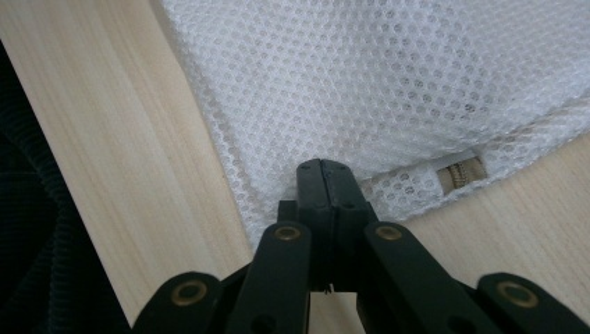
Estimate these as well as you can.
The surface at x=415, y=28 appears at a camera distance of 4.2 in.
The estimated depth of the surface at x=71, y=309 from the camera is 4.6 in.
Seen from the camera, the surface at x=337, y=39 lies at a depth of 4.6 in.
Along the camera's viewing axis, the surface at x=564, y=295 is 4.0 in out.
